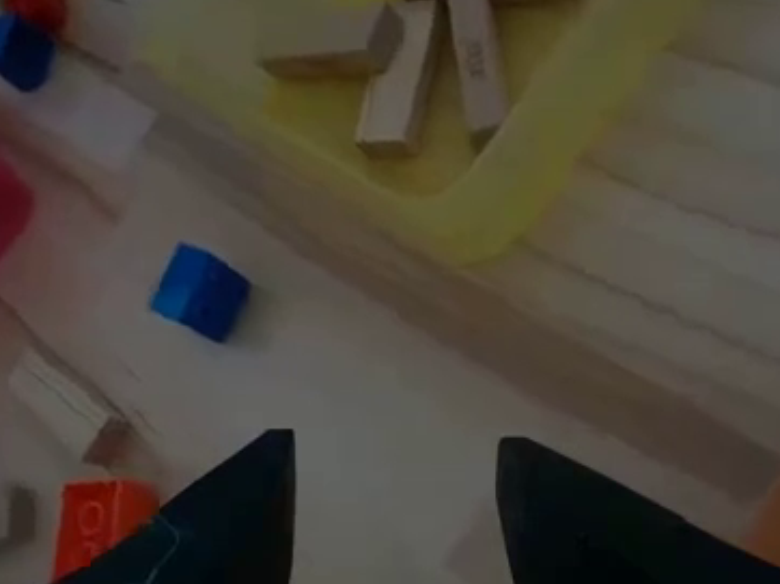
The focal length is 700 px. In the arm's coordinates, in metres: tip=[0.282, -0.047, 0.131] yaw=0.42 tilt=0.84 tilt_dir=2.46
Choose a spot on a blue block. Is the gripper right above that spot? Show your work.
Blue block: at (199, 298)
Going straight down, the gripper lands at: (567, 532)
Offset right in the picture ≈ -0.133 m
Offset up in the picture ≈ 0.098 m
Picture right, in the arm's axes = (cos(yaw), sin(yaw)) = (cos(0.42), sin(0.42)) = (0.913, 0.408)
Picture up, in the arm's axes = (-sin(yaw), cos(yaw)) = (-0.408, 0.913)
Move = offset right × picture right + offset up × picture up = -0.133 × (0.913, 0.408) + 0.098 × (-0.408, 0.913) = (-0.161, 0.035) m
Target = tip + move = (0.282, -0.047) + (-0.161, 0.035) = (0.121, -0.012) m
Length of the move = √((-0.161)² + 0.035²) = 0.165 m
Lined up (within 0.02 m)? 0.165 ≥ 0.02, so no
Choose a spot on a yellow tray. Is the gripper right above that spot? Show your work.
Yellow tray: at (457, 201)
Going straight down, the gripper lands at: (567, 532)
Offset right in the picture ≈ -0.012 m
Offset up in the picture ≈ 0.096 m
Picture right, in the arm's axes = (cos(yaw), sin(yaw)) = (cos(0.42), sin(0.42)) = (0.913, 0.408)
Picture up, in the arm's axes = (-sin(yaw), cos(yaw)) = (-0.408, 0.913)
Move = offset right × picture right + offset up × picture up = -0.012 × (0.913, 0.408) + 0.096 × (-0.408, 0.913) = (-0.050, 0.083) m
Target = tip + move = (0.282, -0.047) + (-0.050, 0.083) = (0.232, 0.036) m
Length of the move = √((-0.050)² + 0.083²) = 0.097 m
Lined up (within 0.02 m)? 0.097 ≥ 0.02, so no
